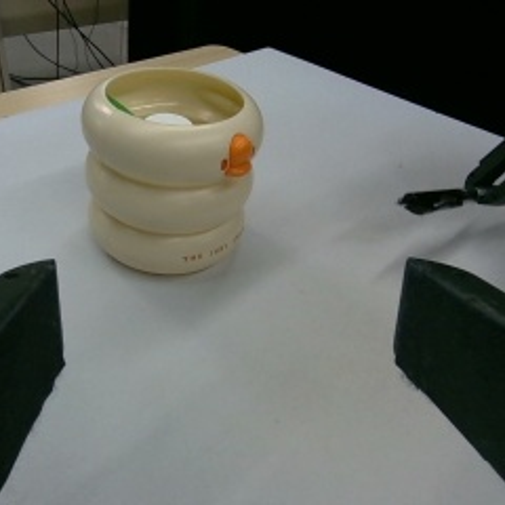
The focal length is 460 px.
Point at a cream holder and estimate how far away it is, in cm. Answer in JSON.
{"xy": [167, 171], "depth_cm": 22.9}
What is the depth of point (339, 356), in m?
0.250
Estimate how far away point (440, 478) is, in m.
0.203
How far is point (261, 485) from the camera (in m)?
0.194
